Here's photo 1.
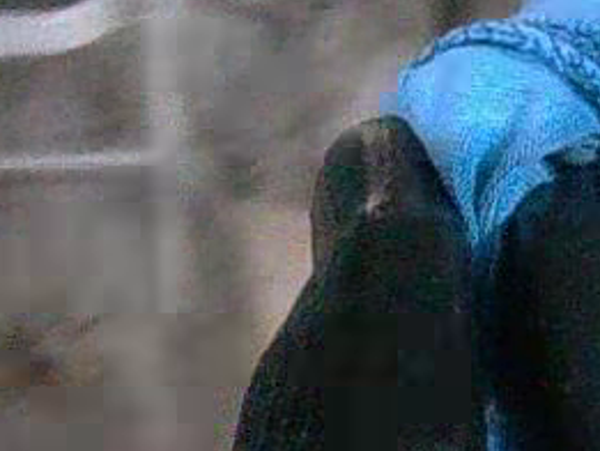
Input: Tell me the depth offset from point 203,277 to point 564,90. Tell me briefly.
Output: Just about -40.4 inches.
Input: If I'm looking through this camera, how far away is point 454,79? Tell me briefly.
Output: Estimated at 3.5 inches.
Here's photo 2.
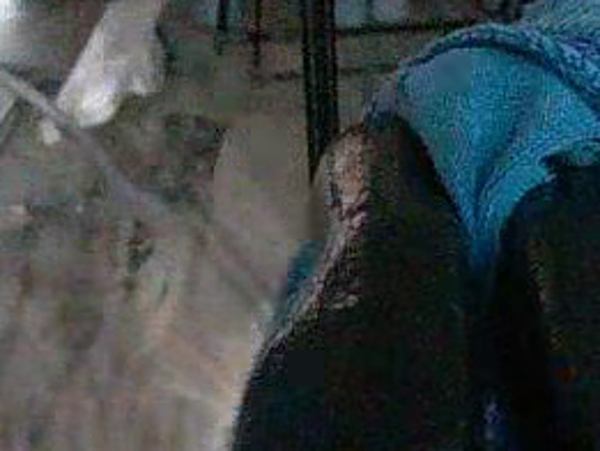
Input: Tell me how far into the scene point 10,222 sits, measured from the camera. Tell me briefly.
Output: It's about 48.3 inches away.
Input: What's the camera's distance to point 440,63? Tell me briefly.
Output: About 3.4 inches from the camera.
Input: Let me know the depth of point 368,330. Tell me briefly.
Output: It's about 2.5 inches away.
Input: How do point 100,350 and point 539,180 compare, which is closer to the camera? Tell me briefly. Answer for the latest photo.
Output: Pretty sure it's point 539,180.
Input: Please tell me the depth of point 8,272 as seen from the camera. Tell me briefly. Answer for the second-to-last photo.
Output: 44.8 inches, roughly.
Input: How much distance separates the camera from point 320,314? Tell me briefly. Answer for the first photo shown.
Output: 2.7 inches from the camera.
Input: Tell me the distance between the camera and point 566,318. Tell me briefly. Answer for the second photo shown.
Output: The depth is 2.6 inches.
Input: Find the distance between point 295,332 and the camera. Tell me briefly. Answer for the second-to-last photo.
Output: Looks like 2.7 inches.
